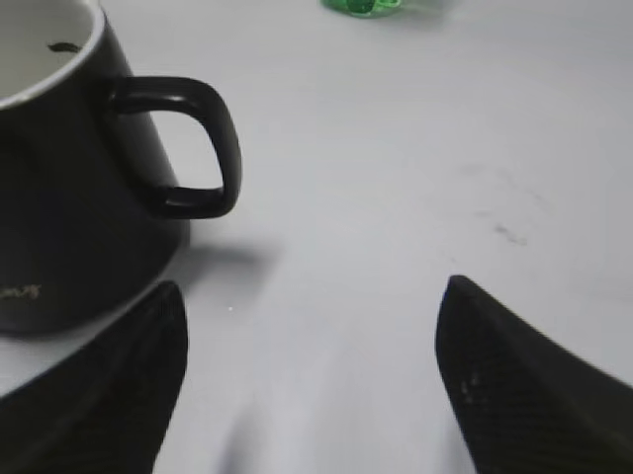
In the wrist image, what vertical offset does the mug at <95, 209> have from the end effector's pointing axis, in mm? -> 16 mm up.
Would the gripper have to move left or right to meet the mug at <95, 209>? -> Left.
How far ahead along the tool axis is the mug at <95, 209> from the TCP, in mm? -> Approximately 34 mm.
